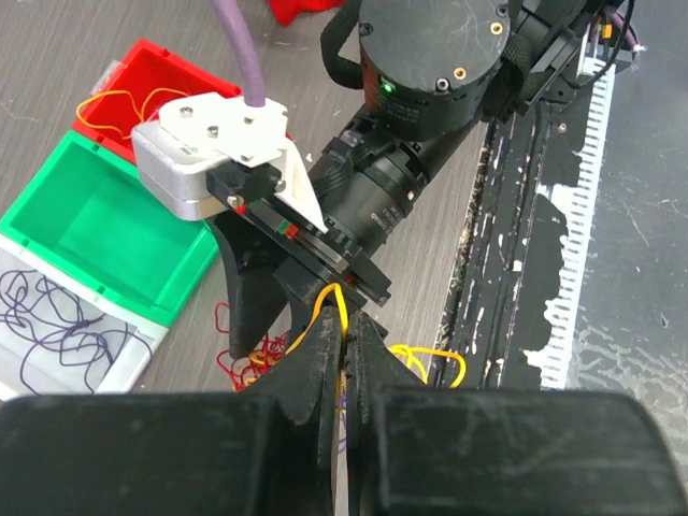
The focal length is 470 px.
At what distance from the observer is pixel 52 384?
0.472 metres

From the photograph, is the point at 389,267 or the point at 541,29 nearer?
the point at 541,29

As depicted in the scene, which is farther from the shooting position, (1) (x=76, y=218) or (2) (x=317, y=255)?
(1) (x=76, y=218)

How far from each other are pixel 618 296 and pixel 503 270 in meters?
0.128

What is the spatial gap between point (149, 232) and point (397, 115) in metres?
0.404

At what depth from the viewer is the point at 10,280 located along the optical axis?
47.2 cm

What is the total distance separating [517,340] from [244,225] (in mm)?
361

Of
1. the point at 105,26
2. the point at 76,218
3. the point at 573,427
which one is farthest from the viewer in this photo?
the point at 105,26

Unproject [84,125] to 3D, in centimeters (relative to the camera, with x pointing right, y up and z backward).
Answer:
(-25.8, 13.2, -46.2)

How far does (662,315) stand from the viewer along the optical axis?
0.500 metres

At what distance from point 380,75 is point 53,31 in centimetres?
58.5

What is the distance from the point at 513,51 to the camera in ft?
0.773

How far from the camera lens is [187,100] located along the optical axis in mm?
183

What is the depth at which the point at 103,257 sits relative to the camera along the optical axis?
1.687ft

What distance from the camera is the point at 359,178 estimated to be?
0.771 ft

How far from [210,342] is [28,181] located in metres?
0.287

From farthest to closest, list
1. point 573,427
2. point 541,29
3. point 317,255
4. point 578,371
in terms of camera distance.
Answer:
point 578,371, point 541,29, point 317,255, point 573,427

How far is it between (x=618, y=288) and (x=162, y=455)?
570mm

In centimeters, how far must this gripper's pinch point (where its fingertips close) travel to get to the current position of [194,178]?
7.2

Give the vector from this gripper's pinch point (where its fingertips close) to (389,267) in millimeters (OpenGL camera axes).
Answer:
(52, 9, -366)

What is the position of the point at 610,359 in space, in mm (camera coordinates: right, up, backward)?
(285, -109, -490)

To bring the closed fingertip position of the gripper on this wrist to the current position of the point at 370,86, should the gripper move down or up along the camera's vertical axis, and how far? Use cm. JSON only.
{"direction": "up", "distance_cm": 8.9}

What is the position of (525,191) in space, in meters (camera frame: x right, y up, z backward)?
(0.209, 0.076, -0.532)

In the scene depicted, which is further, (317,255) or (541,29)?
(541,29)

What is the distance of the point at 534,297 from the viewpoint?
19.86 inches

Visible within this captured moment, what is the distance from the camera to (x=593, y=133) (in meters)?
0.543

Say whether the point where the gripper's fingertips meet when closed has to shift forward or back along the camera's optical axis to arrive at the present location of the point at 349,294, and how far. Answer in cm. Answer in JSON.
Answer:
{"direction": "forward", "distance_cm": 7.3}
